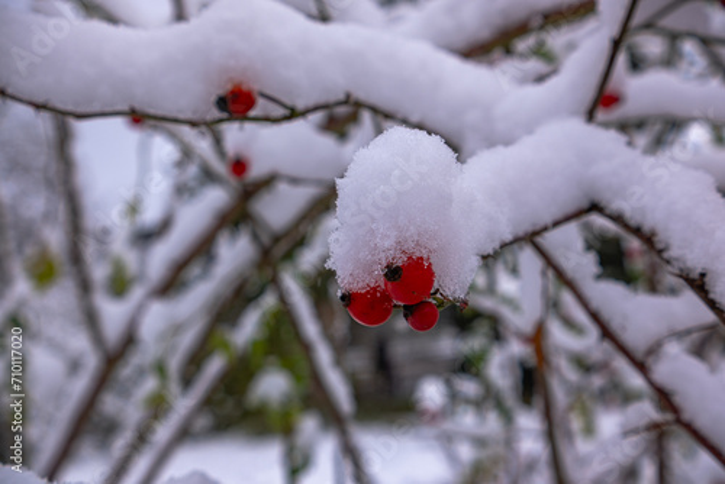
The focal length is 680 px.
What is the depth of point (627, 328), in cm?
16.8
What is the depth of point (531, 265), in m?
0.214
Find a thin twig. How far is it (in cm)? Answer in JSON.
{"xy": [77, 235], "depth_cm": 27.3}
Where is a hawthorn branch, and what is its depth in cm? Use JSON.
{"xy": [131, 332], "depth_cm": 29.1}
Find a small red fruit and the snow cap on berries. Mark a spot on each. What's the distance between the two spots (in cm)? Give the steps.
Small red fruit: at (369, 306), depth ≈ 13.0 cm
Snow cap on berries: at (400, 212), depth ≈ 12.2 cm
Gap across the image ≈ 1.9 cm
Depth gap = 13.0 - 12.2 = 0.8 cm
Straight-line distance = sqrt(gap across the image^2 + depth gap^2) = sqrt(1.9^2 + 0.8^2) = 2.1 cm
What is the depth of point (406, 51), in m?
0.171
